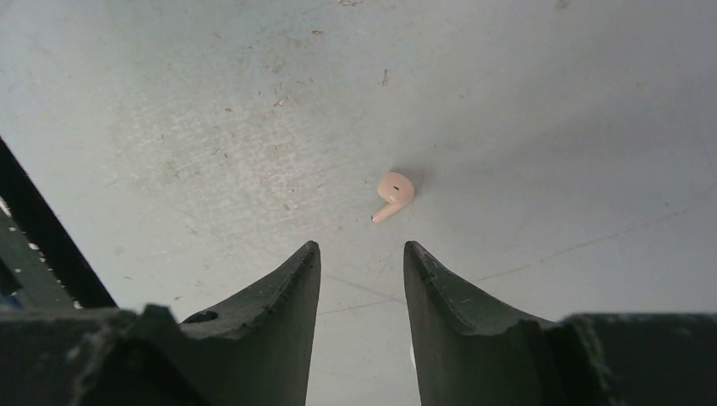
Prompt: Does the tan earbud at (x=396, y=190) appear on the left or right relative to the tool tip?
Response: right

